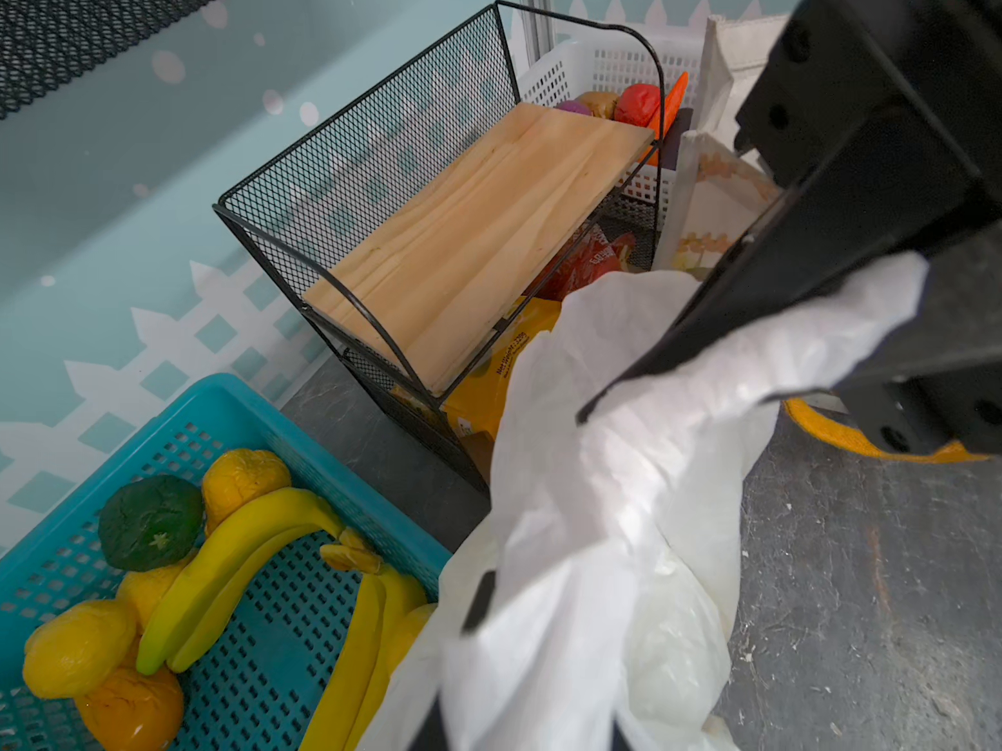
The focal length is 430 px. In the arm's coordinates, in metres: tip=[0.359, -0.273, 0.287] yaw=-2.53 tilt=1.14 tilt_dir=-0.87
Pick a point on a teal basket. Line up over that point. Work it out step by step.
Teal basket: pixel (254, 684)
Where the gripper would land: (587, 677)
Offset right in the picture: about -0.260 m
Offset up in the picture: about -0.002 m
Picture right, in the arm's axes = (cos(yaw), sin(yaw)) = (cos(-2.53), sin(-2.53)) = (-0.819, -0.574)
Picture up, in the arm's axes = (-sin(yaw), cos(yaw)) = (0.574, -0.819)
Move = offset right * picture right + offset up * picture up = -0.260 * (-0.819, -0.574) + (-0.002) * (0.574, -0.819) = (0.212, 0.151) m
Goal = tip + move = (0.359, -0.273) + (0.212, 0.151) = (0.571, -0.122) m
Length of the move = sqrt(0.212^2 + 0.151^2) = 0.260 m
Lined up before moving (within 0.02 m)? 0.260 >= 0.02, so no
